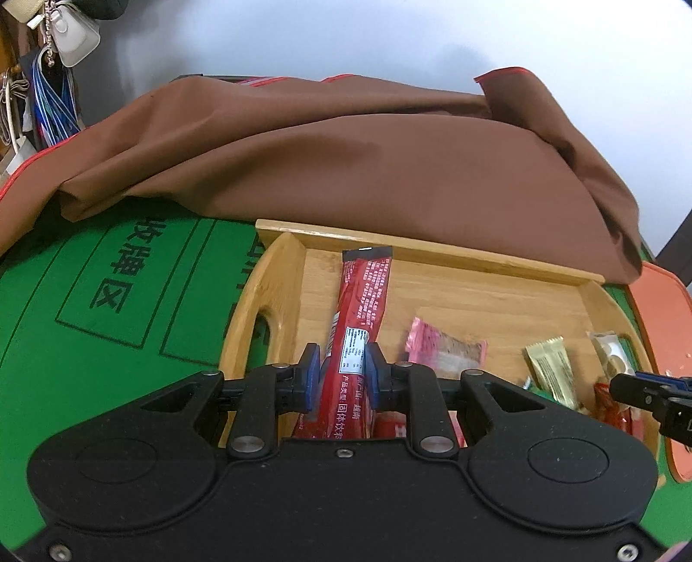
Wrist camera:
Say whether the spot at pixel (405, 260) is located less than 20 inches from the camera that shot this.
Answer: Yes.
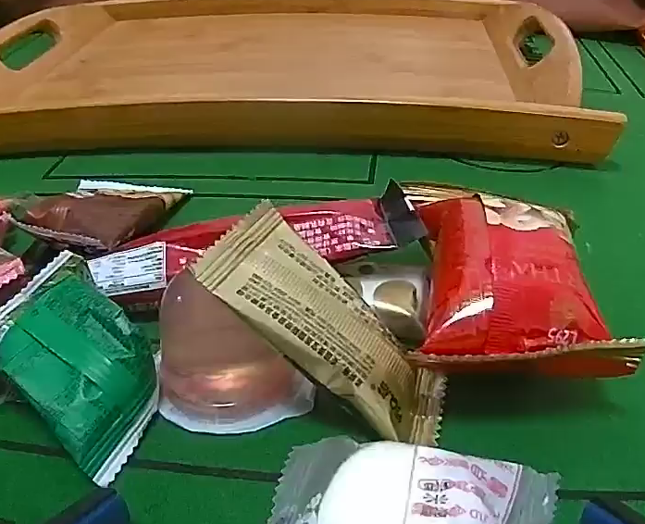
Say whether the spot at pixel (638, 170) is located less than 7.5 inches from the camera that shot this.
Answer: No.
